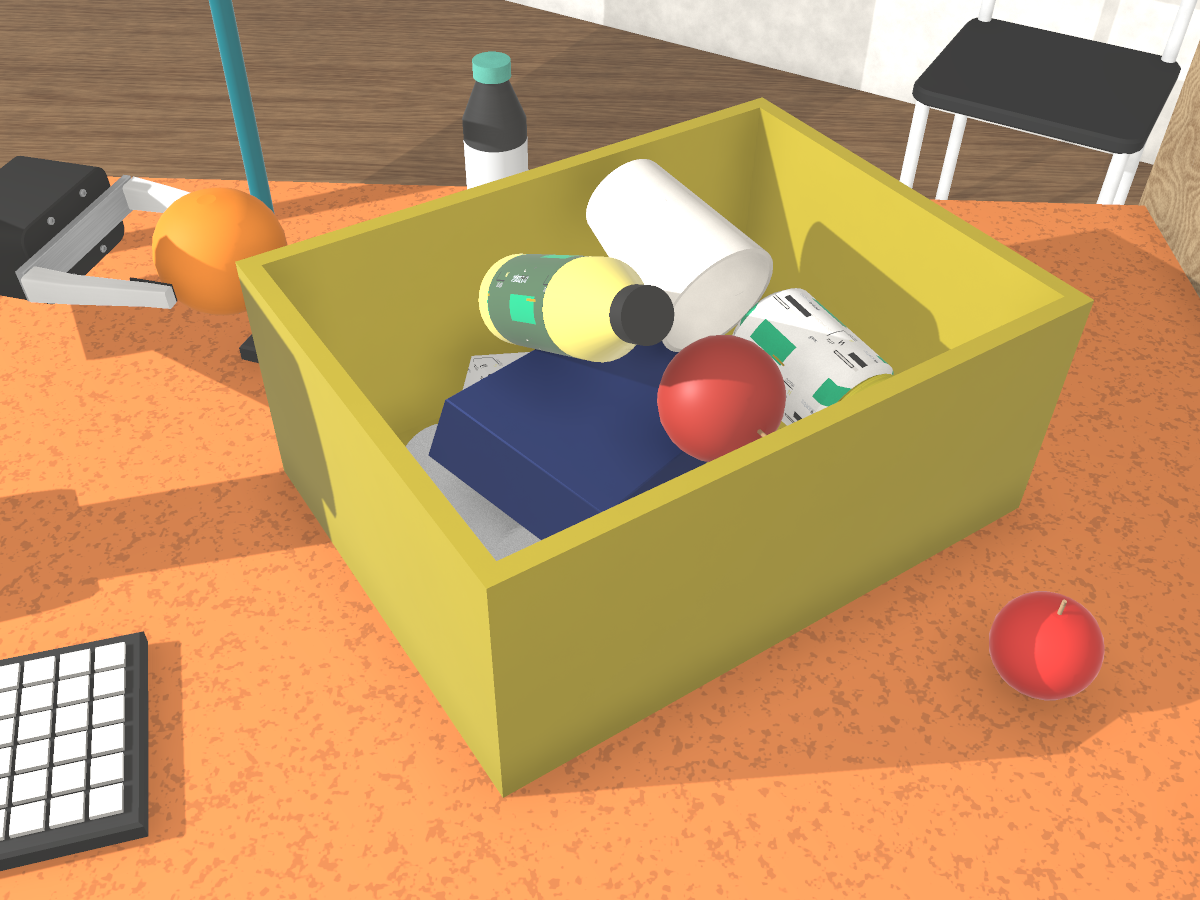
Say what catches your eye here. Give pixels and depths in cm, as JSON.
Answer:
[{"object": "cup", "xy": [679, 249], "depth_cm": 71.0}]

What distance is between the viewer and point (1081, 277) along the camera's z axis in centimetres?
99.3

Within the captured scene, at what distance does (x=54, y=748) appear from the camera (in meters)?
0.624

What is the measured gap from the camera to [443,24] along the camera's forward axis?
357.5cm

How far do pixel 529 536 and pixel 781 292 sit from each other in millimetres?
217

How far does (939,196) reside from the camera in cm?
280.3

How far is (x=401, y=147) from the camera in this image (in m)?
3.012

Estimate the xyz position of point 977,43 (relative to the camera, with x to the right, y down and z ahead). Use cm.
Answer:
(78.1, -84.1, 243.0)

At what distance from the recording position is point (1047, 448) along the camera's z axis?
0.835 metres

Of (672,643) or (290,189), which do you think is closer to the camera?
(672,643)

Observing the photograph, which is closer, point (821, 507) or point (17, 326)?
point (821, 507)

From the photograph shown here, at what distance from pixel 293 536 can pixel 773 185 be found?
0.425 meters

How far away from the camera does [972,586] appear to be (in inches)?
29.08

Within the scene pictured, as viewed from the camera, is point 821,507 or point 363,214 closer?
point 821,507

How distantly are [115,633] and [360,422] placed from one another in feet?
0.783

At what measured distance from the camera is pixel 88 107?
3149 mm

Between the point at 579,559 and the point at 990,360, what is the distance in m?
0.269

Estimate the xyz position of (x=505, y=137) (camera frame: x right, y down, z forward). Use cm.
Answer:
(-7.5, -24.8, 93.4)
